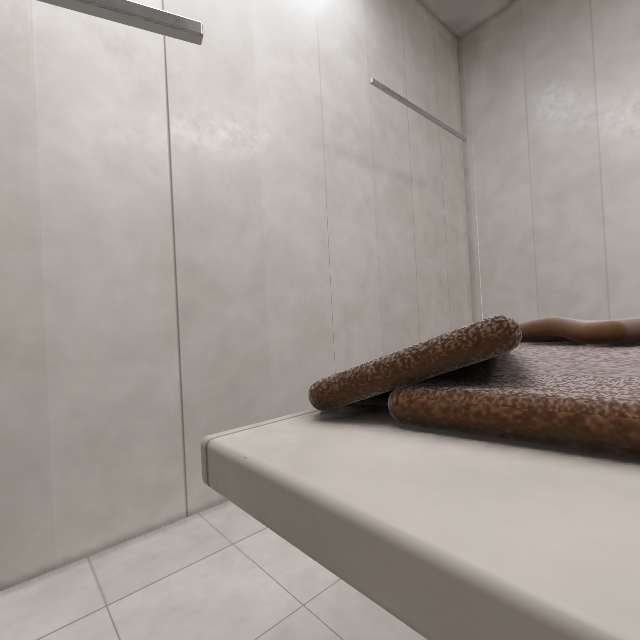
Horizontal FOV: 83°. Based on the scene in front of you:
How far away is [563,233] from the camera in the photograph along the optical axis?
304.2 centimetres

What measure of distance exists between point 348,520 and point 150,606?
1.309 meters

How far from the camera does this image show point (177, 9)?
175.9 cm

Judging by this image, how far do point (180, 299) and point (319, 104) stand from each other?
161.0cm

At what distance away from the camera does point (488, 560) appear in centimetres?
19.0

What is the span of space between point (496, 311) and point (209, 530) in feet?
10.047

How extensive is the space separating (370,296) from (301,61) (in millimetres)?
1577

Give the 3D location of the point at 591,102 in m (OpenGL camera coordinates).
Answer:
(2.162, 1.732, -2.873)

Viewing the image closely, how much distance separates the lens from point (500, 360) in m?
0.629

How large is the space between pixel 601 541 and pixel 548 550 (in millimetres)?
33

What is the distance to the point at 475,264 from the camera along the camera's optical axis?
361.1 cm

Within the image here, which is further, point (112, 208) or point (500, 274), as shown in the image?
point (500, 274)

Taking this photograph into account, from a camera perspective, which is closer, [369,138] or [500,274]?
[369,138]

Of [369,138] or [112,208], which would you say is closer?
[112,208]

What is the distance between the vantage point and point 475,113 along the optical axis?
11.693 ft

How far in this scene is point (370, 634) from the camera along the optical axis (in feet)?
3.290

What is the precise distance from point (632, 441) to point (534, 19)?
426.6 cm

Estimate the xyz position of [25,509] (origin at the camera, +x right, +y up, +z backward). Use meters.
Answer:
(-1.065, -0.686, -1.305)

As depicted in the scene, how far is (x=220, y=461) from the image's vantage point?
1.300ft

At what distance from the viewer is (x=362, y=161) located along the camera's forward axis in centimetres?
262.6

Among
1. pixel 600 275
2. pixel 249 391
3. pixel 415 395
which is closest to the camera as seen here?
pixel 415 395

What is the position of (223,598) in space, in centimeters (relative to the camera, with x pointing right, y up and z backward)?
(-31.2, -90.0, -116.5)

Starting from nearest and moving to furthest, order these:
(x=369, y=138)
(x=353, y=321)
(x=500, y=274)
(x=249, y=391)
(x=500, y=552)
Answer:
(x=500, y=552), (x=249, y=391), (x=353, y=321), (x=369, y=138), (x=500, y=274)
